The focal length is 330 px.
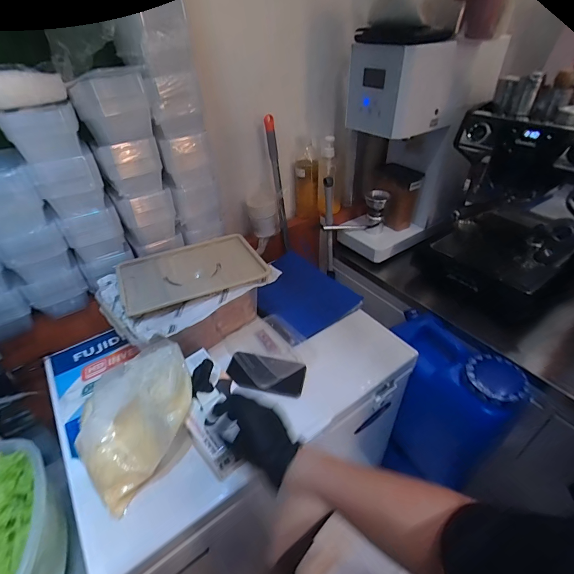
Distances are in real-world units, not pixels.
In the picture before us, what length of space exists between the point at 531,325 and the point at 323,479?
2.724 feet

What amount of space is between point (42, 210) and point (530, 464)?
127.9 centimetres

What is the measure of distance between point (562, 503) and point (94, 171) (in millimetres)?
1338

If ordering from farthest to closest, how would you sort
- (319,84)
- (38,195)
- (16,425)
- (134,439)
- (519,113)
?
(319,84) > (16,425) > (519,113) > (38,195) > (134,439)

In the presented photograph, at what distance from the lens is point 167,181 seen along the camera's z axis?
0.80 metres

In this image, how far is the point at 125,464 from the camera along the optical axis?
21.52 inches

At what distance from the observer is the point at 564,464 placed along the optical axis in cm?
79.3

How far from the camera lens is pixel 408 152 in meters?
1.09

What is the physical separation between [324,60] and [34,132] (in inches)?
33.15

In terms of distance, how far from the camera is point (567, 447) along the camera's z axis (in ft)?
2.54

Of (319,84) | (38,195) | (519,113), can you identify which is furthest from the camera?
(319,84)

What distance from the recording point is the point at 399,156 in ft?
3.67

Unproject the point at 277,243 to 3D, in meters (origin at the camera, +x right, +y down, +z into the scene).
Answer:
(-0.030, -0.144, 1.095)

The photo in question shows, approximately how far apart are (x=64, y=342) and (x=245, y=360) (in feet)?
1.57

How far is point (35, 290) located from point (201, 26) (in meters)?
0.75

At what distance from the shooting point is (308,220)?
1.16 m

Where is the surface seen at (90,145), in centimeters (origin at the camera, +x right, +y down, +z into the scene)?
(-44.5, -32.2, 75.9)

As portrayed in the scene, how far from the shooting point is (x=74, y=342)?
0.85m

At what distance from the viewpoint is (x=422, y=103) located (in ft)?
2.90

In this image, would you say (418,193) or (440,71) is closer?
(440,71)

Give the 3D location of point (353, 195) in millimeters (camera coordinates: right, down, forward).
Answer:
(246, -338, 1236)

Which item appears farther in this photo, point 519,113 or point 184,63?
point 519,113

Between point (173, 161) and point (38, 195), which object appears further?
point (173, 161)
